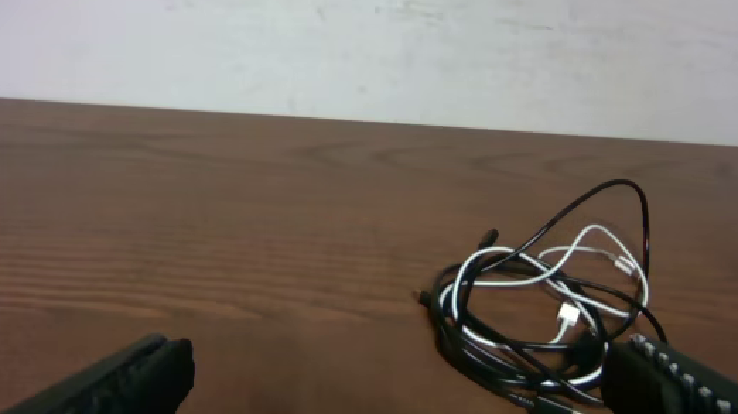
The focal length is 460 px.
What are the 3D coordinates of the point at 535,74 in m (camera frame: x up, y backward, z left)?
(0.170, -0.569, -0.212)

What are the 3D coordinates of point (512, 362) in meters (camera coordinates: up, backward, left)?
(-0.102, -0.295, -0.094)

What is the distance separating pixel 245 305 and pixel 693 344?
322 millimetres

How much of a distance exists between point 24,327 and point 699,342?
1.500ft

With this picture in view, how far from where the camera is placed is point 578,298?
32.9 cm

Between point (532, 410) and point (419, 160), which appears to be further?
point (419, 160)

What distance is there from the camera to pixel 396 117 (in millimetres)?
601

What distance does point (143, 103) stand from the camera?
0.59 meters

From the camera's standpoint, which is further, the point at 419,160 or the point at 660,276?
the point at 419,160

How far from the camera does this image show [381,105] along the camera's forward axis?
1.943 ft

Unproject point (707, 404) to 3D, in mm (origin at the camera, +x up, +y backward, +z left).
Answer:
(-30, -66, -52)

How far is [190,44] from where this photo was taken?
1.829 ft

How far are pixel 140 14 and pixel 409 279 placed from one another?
44.4 cm

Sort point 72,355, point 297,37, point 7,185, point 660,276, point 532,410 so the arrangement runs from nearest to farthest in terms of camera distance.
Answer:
point 532,410 → point 72,355 → point 660,276 → point 7,185 → point 297,37

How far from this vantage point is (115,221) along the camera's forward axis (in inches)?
15.74

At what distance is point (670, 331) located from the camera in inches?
12.81

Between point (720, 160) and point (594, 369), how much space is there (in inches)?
18.46

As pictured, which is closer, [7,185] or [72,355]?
[72,355]

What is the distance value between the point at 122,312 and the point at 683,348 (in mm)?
389

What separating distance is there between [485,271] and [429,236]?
0.07m

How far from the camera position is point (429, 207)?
444 mm

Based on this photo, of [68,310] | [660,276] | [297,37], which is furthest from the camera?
[297,37]

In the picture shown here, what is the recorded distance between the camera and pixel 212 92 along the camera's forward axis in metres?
0.59
